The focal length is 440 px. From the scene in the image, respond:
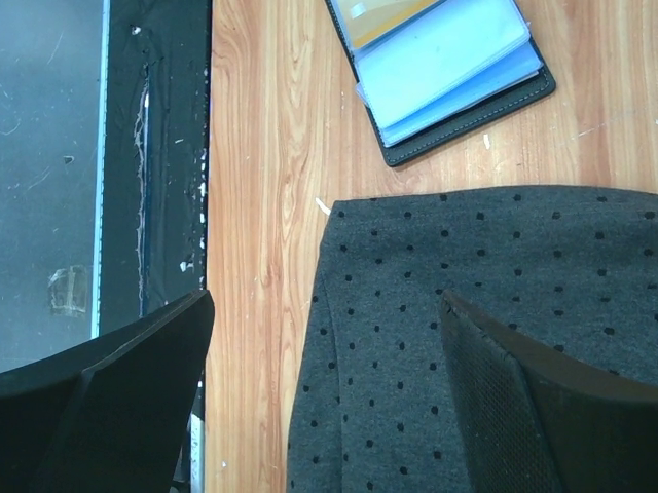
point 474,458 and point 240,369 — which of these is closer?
point 474,458

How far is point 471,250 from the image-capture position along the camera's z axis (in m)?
0.253

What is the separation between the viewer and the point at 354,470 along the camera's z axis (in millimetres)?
246

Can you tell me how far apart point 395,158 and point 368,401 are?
14.6 centimetres

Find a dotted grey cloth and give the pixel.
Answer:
(544,338)

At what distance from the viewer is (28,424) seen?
0.212 ft

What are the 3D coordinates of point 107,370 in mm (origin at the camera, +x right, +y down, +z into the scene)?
(-43, 24, 86)

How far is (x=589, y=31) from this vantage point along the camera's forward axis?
0.773 feet

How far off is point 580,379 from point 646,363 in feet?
0.467

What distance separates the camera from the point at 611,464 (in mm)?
55

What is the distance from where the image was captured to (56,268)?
42.9 centimetres

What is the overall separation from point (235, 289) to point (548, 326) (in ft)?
0.705

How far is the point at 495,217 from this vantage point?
0.814 ft

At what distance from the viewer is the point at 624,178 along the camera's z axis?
224 millimetres

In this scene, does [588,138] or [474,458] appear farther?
[588,138]

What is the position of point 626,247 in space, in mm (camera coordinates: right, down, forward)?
(146, 0, 211)

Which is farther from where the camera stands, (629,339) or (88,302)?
(88,302)

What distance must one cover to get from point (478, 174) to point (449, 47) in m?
0.074
